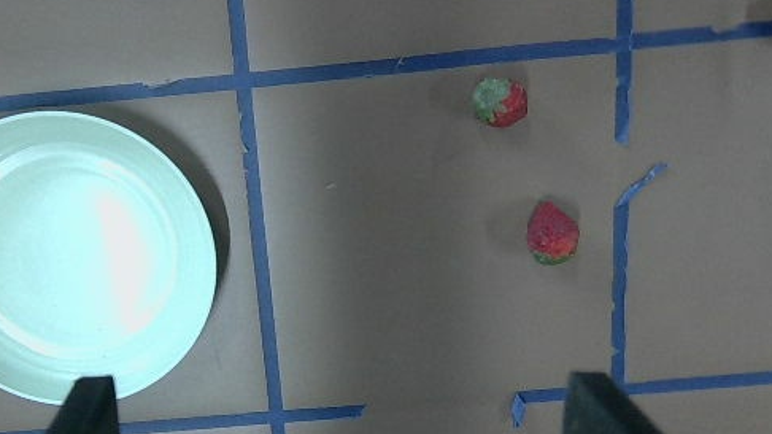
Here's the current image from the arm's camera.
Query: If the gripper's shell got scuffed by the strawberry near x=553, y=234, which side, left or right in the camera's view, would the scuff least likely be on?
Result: left
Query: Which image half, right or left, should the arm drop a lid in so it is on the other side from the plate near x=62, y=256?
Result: right
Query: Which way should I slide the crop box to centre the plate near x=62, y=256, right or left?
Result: left
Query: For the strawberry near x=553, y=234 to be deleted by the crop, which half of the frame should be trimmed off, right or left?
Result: right
